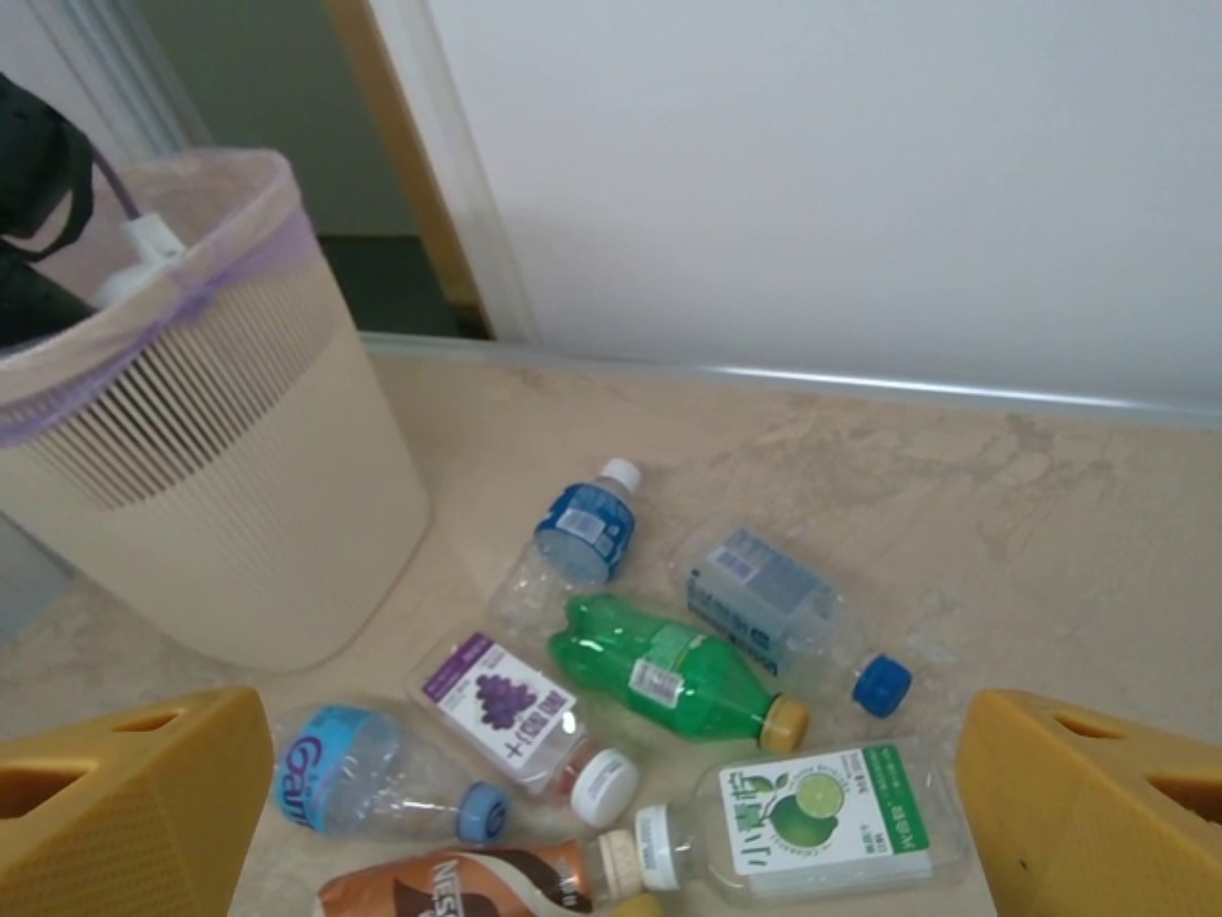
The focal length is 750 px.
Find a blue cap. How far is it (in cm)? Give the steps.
Pixel: (879, 681)
Endpoints: (865, 711), (898, 662)
Span in the image = sqrt((898 - 865)^2 + (711 - 662)^2) = 59 px
Real span: about 3.3 cm
Distance from the camera = focal length * real span / span in the image = 750 * 3.3 / 59 = 41.9 cm
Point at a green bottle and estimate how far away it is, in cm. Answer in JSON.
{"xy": [669, 669], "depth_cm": 42.6}
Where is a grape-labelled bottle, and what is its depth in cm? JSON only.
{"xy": [506, 698], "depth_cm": 45.7}
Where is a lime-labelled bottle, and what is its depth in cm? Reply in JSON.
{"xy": [821, 824], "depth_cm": 36.6}
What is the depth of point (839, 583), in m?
0.512
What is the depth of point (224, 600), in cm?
48.6
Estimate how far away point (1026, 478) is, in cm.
54.0
